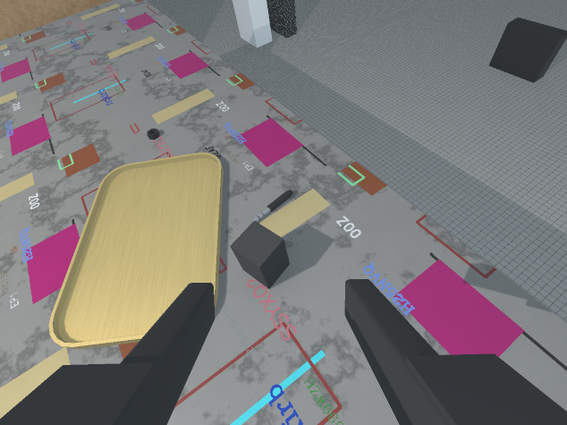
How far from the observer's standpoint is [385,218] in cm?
38.7

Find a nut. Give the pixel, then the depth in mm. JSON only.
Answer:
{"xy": [153, 133], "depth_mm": 539}

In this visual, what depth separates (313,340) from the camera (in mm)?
312

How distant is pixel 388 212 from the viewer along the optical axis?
39.2 cm

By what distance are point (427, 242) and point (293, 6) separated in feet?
7.788

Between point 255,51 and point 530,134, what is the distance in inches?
71.96

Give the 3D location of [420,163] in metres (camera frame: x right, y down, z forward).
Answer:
(0.650, -0.231, 1.399)

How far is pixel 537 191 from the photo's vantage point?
123.4 cm

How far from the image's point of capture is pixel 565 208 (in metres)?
1.174

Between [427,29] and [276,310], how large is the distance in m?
2.497

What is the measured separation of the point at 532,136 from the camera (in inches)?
55.49

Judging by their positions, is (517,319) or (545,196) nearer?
(517,319)

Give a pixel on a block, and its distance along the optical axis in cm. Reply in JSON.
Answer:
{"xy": [261, 253], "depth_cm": 30.9}

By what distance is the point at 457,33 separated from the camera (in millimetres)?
2024

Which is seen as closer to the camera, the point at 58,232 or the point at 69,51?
the point at 58,232

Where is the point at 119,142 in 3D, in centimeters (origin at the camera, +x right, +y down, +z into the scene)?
(-30.8, -13.0, 55.3)

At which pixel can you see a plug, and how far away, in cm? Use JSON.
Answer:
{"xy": [275, 204], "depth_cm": 41.0}

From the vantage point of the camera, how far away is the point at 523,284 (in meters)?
1.027

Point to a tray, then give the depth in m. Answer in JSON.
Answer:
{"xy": [140, 250], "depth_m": 0.402}

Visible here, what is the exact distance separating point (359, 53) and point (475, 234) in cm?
149.1

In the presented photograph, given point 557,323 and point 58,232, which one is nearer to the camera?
point 557,323
